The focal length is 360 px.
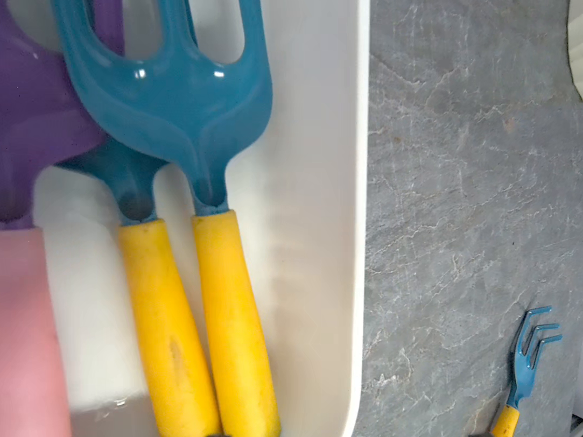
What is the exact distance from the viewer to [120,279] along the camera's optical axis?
162 millimetres

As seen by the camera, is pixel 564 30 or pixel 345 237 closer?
pixel 345 237

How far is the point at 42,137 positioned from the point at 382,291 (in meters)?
0.196

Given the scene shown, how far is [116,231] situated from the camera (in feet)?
0.524

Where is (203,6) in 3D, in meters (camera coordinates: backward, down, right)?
(-0.173, -0.086, -0.037)

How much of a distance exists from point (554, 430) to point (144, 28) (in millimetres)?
626

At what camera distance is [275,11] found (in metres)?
0.159

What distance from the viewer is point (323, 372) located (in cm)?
15.8

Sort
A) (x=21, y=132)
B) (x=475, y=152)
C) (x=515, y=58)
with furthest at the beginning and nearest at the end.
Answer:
(x=515, y=58)
(x=475, y=152)
(x=21, y=132)

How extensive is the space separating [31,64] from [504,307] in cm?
38.5

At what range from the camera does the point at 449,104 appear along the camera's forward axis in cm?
26.9

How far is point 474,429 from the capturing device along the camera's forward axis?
32.5 cm

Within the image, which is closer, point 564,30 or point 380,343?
point 380,343

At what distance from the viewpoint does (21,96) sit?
0.125 metres

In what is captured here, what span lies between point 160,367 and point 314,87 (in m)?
0.120

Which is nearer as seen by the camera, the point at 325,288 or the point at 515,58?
the point at 325,288

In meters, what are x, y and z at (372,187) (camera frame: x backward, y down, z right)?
(-0.232, -0.018, 0.053)

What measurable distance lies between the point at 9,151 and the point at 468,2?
29.8 centimetres

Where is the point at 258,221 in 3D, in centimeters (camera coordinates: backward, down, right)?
(-18.6, 0.2, -1.5)

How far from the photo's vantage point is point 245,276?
158 mm

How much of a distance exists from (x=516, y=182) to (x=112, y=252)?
34.4 cm

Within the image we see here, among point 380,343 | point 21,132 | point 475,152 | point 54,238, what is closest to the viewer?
point 21,132

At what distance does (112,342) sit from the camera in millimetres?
161
